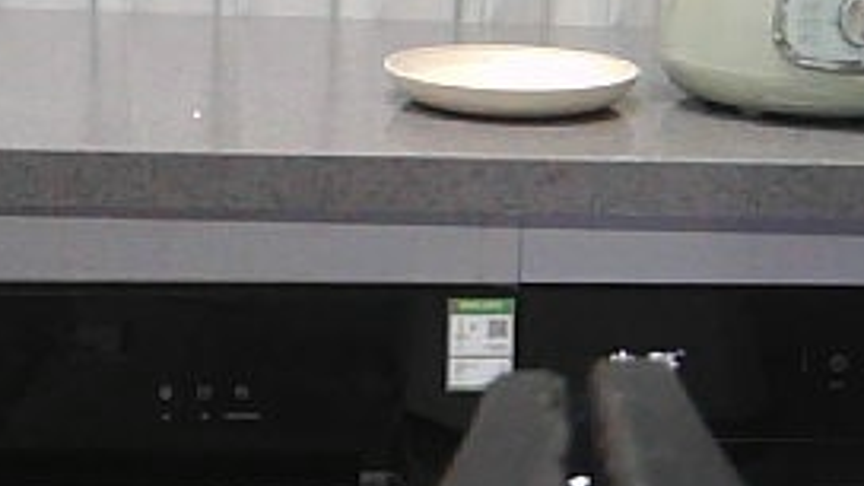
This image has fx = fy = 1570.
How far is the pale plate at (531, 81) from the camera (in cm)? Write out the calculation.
True size ~ 17.4 cm
Endpoints: (398, 81), (633, 81)
Apparent size = 633 - 398 = 235 px
Depth = focal length * true size / apparent size = 1570 * 17.4 / 235 = 116.2 cm
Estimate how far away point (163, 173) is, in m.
1.004
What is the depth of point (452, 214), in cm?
100.8
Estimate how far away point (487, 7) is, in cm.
165.1
